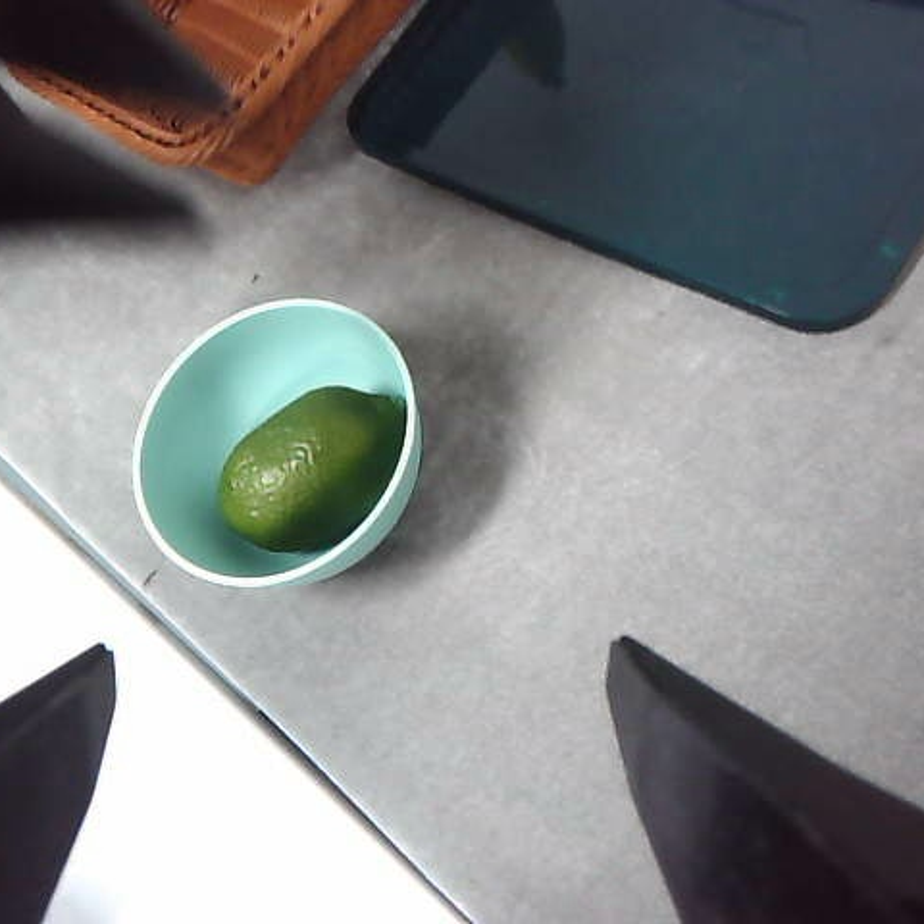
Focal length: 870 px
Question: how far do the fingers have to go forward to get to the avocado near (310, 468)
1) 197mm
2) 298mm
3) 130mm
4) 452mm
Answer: 1) 197mm

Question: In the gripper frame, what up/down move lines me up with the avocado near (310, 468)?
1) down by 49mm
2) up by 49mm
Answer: 1) down by 49mm

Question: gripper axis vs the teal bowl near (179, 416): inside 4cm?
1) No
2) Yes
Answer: 1) No

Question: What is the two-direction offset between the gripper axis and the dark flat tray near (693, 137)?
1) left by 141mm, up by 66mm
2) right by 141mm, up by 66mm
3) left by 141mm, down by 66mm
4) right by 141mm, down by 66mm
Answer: 2) right by 141mm, up by 66mm

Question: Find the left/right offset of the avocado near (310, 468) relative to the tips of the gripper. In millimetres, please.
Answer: Left by 20mm.

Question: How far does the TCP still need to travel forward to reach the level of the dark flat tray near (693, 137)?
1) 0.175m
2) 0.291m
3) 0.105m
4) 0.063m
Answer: 2) 0.291m

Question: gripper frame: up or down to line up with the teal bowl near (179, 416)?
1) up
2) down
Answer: 2) down

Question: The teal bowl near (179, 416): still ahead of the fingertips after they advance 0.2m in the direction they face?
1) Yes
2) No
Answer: 1) Yes

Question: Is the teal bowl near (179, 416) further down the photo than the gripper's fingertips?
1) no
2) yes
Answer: 1) no

